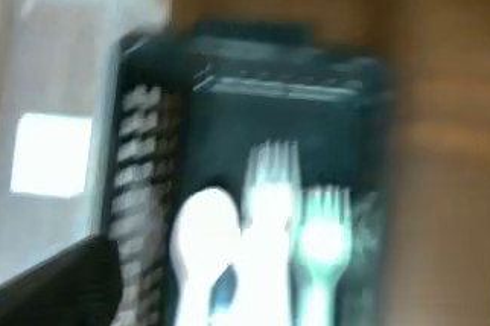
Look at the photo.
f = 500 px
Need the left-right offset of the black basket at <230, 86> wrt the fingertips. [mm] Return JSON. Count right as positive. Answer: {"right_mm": -47}
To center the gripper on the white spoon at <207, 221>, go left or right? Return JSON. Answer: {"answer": "left"}
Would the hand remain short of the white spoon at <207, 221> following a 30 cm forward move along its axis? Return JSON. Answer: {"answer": false}
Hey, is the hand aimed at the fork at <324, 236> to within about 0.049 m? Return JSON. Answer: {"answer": false}
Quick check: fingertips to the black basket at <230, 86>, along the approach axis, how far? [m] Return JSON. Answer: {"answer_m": 0.195}
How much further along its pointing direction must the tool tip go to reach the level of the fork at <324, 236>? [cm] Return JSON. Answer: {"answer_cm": 14.6}
